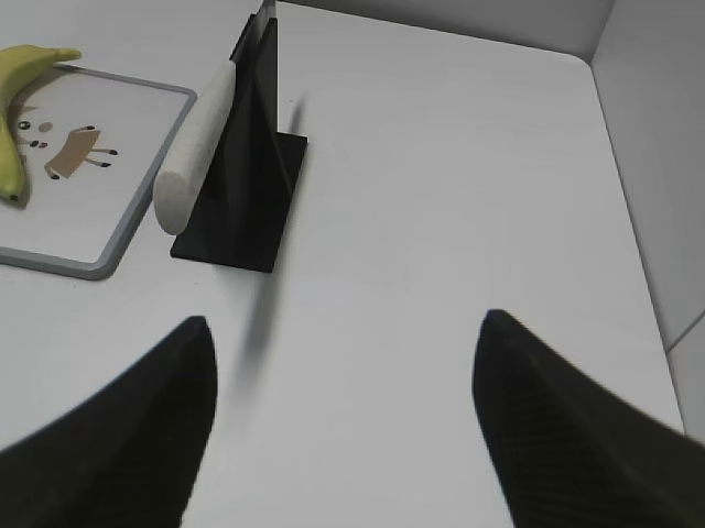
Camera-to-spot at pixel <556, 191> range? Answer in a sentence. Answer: That's 501 mm.
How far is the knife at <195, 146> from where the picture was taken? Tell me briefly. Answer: About 278 mm from the camera.
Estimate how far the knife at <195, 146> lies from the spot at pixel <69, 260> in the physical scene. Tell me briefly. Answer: Best guess: 171 mm.
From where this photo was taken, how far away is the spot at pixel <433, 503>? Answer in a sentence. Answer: The camera is 323 mm from the spot at pixel <433, 503>.
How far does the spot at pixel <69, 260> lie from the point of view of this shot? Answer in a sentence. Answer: That's 385 mm.
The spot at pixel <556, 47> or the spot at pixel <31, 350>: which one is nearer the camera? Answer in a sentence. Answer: It looks like the spot at pixel <31, 350> is nearer.
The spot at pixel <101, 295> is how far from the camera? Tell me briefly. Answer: Depth: 381 mm.
